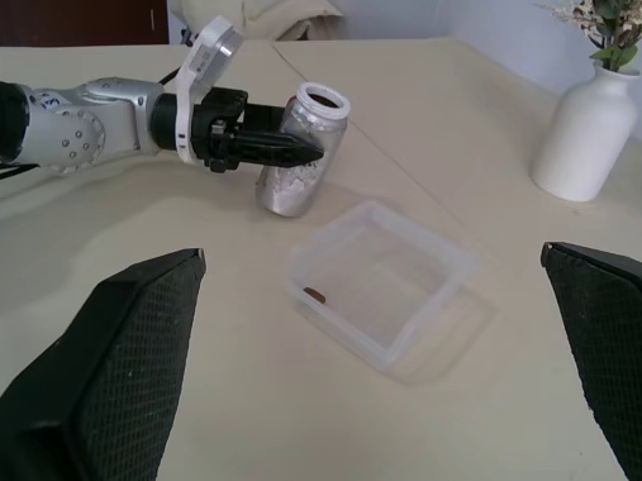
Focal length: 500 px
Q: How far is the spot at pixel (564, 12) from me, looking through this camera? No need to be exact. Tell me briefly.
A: 18 inches, roughly.
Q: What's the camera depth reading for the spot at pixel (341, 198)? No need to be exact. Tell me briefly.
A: Around 19 inches.
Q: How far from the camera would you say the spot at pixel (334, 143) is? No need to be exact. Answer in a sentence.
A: I'd say 16 inches.
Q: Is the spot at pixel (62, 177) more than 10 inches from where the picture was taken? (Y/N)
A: Y.
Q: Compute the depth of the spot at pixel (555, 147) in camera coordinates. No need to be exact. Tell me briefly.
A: Somewhere near 21 inches.
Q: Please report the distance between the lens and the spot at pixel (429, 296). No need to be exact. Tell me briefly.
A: Approximately 16 inches.
